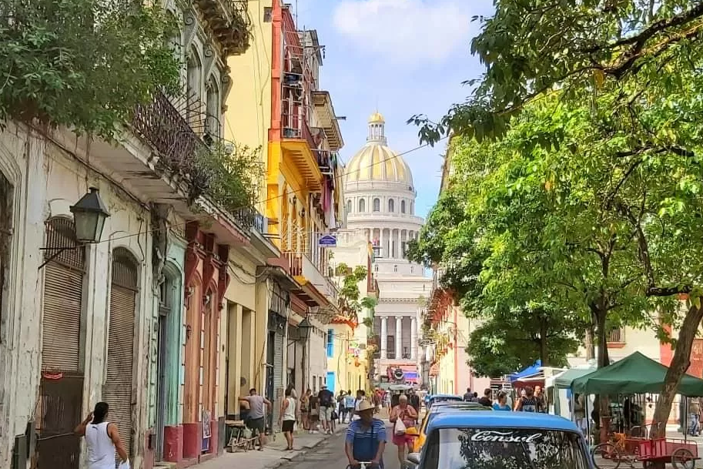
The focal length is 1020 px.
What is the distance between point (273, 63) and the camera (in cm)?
3047

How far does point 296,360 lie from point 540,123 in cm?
2574

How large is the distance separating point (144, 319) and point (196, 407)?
4825 millimetres

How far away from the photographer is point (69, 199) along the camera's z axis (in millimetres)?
12911

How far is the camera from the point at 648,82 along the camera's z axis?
35.1ft

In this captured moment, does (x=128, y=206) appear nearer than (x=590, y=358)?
Yes

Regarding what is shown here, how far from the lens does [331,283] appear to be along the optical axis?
1711 inches

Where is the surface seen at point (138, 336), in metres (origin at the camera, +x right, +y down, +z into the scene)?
(-3.45, 1.64, 16.39)

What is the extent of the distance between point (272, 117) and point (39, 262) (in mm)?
18710

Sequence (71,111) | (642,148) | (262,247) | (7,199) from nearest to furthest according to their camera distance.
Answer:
(71,111) < (7,199) < (642,148) < (262,247)

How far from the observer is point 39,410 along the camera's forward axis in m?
12.1

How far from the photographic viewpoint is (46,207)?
12.1 m

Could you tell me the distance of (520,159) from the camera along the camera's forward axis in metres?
17.7

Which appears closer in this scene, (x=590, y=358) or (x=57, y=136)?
(x=57, y=136)

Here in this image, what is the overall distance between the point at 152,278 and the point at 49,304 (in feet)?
14.7

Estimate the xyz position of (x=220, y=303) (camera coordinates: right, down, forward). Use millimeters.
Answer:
(-2992, 1566, 23190)

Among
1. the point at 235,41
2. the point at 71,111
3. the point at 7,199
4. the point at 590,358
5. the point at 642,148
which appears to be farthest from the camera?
the point at 590,358

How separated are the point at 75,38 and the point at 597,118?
21.2 ft

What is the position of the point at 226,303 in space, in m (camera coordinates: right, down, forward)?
(-3.07, 1.71, 24.99)

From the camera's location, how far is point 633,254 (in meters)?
19.8

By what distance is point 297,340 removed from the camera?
127 ft

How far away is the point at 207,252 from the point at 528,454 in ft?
46.4

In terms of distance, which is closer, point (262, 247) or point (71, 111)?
point (71, 111)
